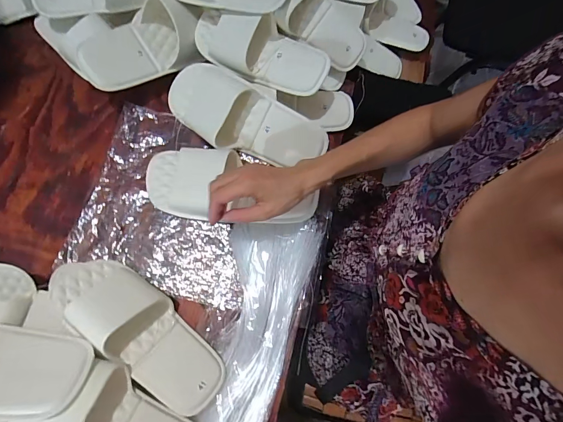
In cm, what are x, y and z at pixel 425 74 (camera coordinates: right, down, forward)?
(31.2, -29.6, 69.5)

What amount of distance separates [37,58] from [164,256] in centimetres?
48.5

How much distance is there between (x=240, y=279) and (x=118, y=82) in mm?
376

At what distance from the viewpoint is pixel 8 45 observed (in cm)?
62.5

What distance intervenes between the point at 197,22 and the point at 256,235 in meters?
0.376

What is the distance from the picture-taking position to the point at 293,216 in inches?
18.70

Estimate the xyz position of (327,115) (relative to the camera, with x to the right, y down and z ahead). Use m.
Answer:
(0.080, -0.167, 0.565)

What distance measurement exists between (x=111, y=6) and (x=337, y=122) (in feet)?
1.464

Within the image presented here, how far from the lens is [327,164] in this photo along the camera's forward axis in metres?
0.417

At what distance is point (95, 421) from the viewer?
0.367 meters

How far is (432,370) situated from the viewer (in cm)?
23.7

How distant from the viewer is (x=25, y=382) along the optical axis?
0.345 meters

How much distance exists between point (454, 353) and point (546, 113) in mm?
188

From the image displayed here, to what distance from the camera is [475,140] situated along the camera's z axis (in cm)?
28.7

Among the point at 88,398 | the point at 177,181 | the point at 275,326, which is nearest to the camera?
the point at 88,398

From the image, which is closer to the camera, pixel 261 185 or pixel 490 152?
pixel 490 152

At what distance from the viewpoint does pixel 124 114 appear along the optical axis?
573 millimetres

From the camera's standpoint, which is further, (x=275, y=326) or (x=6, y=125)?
(x=6, y=125)

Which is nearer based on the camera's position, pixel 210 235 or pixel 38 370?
pixel 38 370

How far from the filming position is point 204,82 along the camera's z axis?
0.530 m

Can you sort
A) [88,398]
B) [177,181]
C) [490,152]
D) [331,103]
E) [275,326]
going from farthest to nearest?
[331,103] → [177,181] → [275,326] → [88,398] → [490,152]

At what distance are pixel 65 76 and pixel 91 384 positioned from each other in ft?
1.703

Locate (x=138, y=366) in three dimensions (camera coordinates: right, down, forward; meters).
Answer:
(-0.180, 0.196, 0.404)
